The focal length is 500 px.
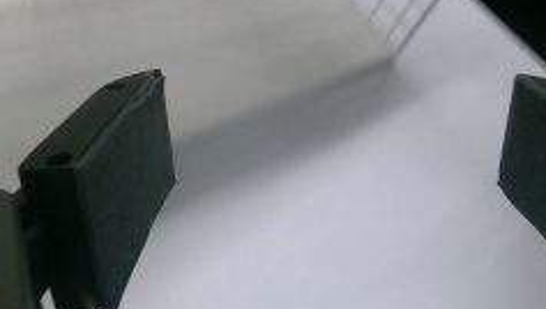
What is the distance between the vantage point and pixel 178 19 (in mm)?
379

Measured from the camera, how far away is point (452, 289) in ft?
1.133

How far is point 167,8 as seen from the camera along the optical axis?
0.381 meters

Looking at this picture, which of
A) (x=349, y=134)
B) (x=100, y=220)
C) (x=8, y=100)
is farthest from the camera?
(x=349, y=134)

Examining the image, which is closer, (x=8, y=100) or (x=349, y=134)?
(x=8, y=100)

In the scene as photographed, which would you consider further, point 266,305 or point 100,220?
point 266,305

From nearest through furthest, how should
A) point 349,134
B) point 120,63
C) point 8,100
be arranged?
point 8,100, point 120,63, point 349,134

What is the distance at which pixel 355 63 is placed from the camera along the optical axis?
424mm

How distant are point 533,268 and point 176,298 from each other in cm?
27.4

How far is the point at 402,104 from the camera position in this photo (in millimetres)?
437

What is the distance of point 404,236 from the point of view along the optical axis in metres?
0.356

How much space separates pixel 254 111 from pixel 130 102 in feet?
0.881

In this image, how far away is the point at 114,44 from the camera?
0.344 m

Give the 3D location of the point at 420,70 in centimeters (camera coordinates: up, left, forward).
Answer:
(8.3, -14.5, 47.8)

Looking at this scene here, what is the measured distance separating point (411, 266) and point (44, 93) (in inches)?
10.25

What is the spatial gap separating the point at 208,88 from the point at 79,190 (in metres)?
0.283

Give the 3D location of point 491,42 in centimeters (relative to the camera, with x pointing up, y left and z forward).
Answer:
(13.0, -25.6, 56.0)

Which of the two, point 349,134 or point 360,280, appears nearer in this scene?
point 360,280

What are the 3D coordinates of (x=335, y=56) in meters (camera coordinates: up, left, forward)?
(0.084, -0.053, 0.419)

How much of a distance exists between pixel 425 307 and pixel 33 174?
306 millimetres

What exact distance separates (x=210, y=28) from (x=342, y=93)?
0.121 meters

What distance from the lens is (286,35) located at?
1.348ft

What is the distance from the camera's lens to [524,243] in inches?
15.50
